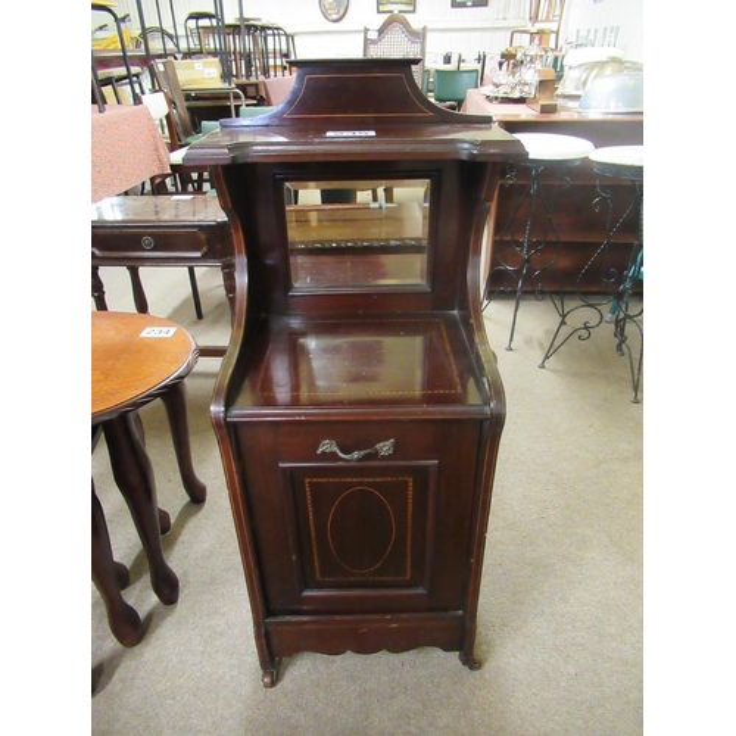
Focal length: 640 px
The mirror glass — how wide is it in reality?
~22.1 cm.
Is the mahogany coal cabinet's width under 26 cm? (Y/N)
N.
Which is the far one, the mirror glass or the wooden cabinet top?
The mirror glass.
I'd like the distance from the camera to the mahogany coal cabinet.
~93.1 cm.
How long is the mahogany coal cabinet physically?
~85.5 cm.
